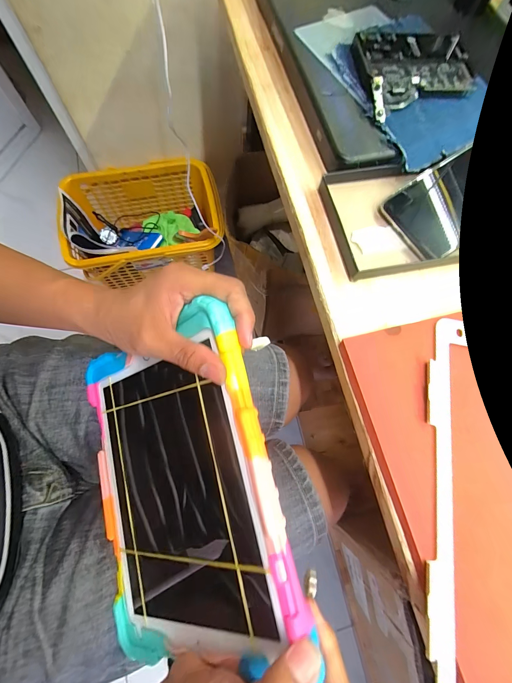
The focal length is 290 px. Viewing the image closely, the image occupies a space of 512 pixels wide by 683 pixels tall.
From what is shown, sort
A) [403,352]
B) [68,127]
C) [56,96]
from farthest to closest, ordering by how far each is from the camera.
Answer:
1. [68,127]
2. [56,96]
3. [403,352]

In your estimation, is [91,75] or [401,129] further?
[91,75]

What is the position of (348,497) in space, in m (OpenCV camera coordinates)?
(0.209, 0.352, 0.665)

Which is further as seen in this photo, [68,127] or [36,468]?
[68,127]

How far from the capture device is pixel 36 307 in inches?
9.41

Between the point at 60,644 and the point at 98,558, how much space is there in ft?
0.204

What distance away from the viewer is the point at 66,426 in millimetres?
311

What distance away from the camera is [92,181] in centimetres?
71.3

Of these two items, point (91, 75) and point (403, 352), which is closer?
point (403, 352)

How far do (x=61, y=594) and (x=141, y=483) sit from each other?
0.405ft

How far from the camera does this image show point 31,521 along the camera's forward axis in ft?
0.905

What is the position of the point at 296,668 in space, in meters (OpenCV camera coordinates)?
(0.022, 0.175, 0.157)

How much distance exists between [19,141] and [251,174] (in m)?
1.008

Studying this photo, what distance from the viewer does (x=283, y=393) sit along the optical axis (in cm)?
31.0

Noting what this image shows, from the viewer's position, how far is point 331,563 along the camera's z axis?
0.943 metres

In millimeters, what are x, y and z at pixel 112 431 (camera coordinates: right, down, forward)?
(-142, 89, 291)

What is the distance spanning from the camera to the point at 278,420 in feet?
1.035

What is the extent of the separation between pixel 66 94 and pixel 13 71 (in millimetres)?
798

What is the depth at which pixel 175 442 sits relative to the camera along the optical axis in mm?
437

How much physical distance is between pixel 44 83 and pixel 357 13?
580 millimetres

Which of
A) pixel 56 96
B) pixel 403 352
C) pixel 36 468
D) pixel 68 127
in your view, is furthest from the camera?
pixel 68 127

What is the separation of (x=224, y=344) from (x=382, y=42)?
12.09 inches

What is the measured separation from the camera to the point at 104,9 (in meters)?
0.418
